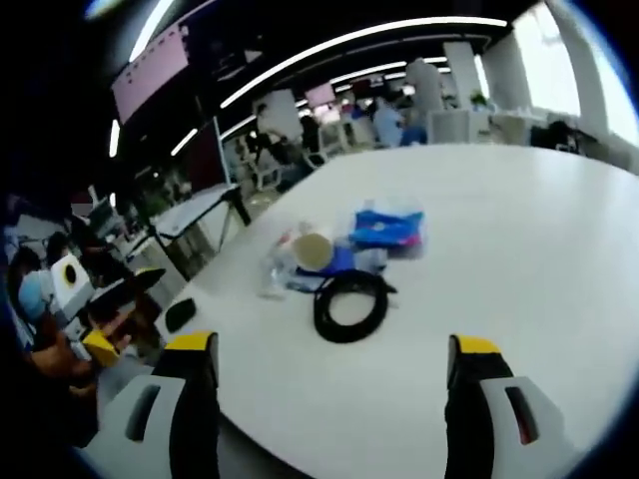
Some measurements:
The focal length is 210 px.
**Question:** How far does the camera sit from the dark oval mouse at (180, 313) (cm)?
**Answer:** 36.7

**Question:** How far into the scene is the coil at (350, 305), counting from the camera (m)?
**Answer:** 0.295

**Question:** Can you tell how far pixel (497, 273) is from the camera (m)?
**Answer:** 0.240

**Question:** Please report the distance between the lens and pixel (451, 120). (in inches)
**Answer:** 52.0

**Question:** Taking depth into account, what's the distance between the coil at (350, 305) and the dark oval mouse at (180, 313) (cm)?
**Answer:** 37.8

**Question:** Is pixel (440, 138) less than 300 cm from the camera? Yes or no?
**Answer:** Yes.

